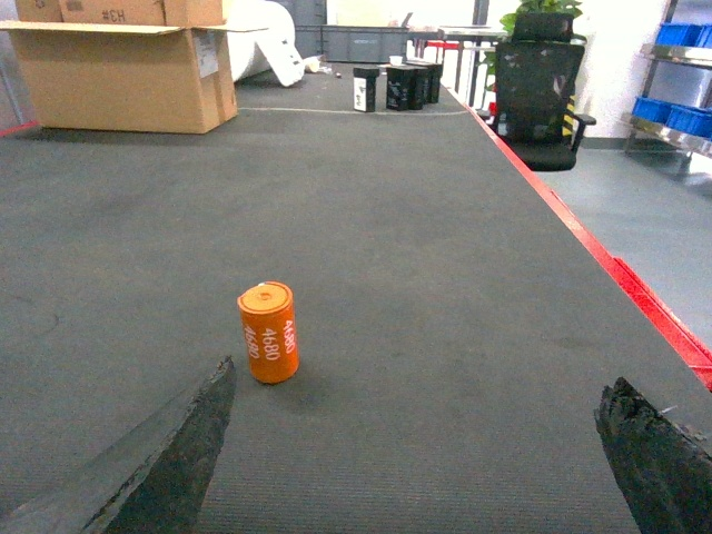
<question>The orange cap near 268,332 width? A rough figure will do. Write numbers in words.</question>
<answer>Four centimetres</answer>
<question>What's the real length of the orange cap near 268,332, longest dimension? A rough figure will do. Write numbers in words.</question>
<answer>Nine centimetres</answer>
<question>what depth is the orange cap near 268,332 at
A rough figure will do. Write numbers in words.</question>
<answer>Thirty-seven centimetres</answer>
